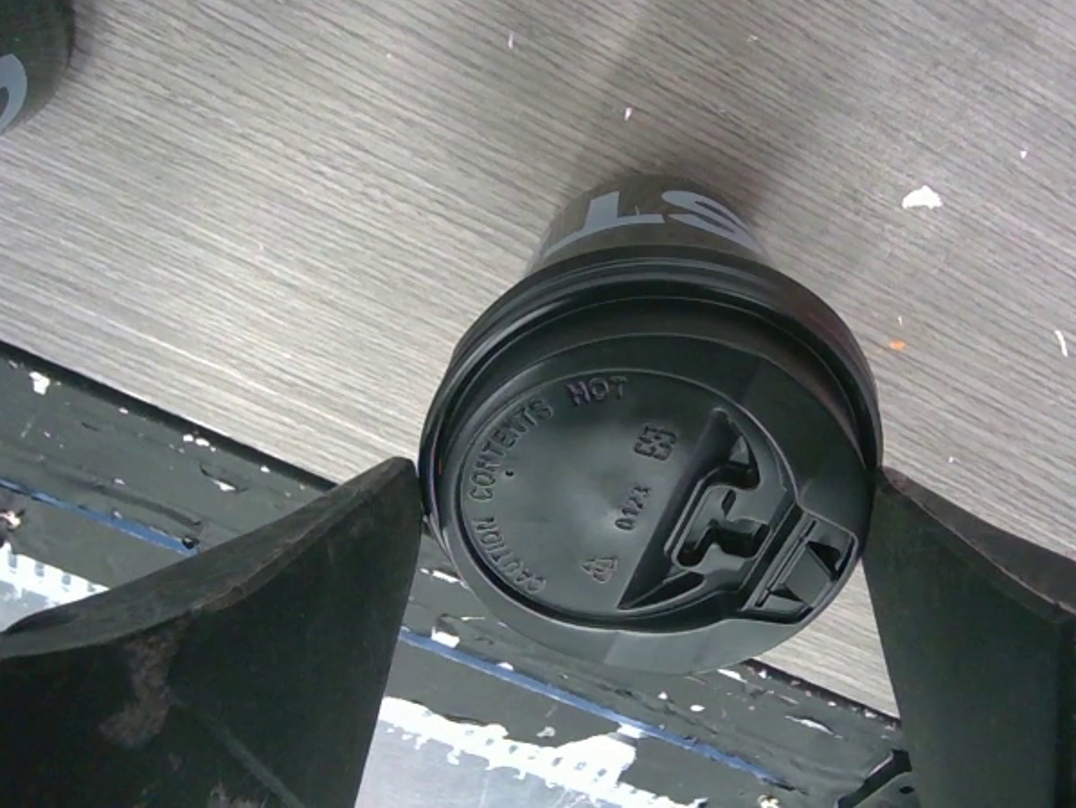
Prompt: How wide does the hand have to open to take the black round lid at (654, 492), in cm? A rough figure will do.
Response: 8

